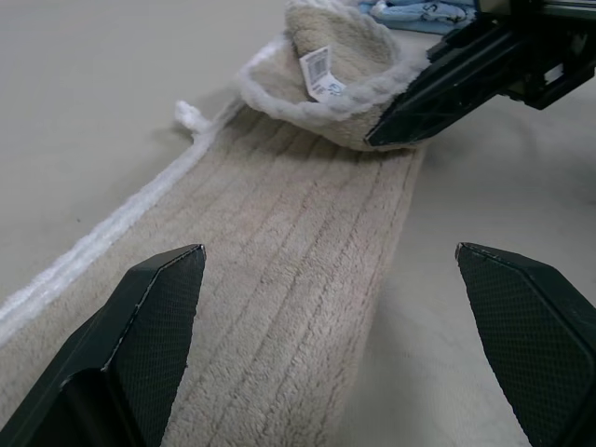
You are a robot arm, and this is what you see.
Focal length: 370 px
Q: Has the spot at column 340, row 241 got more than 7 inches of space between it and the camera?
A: No.
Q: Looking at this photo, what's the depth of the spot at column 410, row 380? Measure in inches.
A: 5
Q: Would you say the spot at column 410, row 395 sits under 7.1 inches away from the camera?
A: Yes.
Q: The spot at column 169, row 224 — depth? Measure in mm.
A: 150
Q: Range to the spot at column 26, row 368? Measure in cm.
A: 11
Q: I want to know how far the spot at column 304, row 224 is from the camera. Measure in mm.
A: 151
